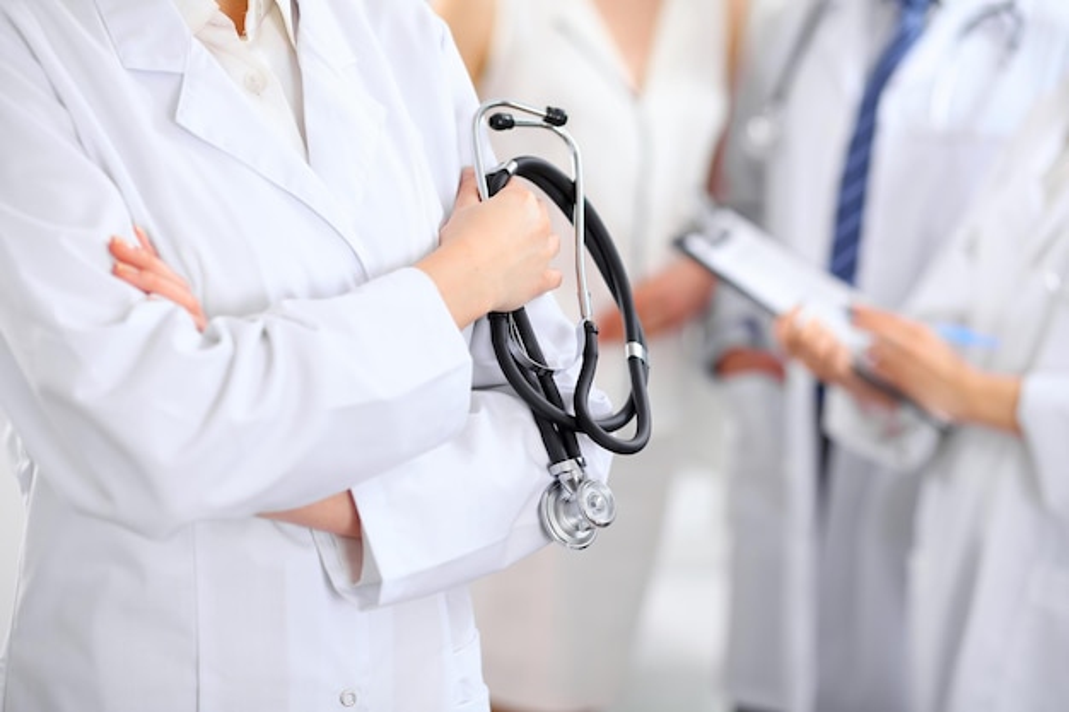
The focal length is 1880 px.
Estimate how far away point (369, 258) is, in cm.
113.0
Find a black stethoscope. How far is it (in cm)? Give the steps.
Pixel: (526, 357)
Opposite edges: (533, 108), (591, 542)
Size in pixels = √((591 − 533)² + (542 − 108)²) = 438 px
Real size ≈ 26.5 cm
Distance from the camera = focal length × real size / size in pixels = 1880 × 26.5 / 438 = 113.7 cm
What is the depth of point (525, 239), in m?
1.15
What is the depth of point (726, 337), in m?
2.06
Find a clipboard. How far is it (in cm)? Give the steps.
Pixel: (781, 284)
Opposite edges: (702, 222), (945, 424)
Size in pixels = √((945 − 702)² + (424 − 222)²) = 316 px
Real size ≈ 30.3 cm
Distance from the camera = focal length × real size / size in pixels = 1880 × 30.3 / 316 = 180.3 cm
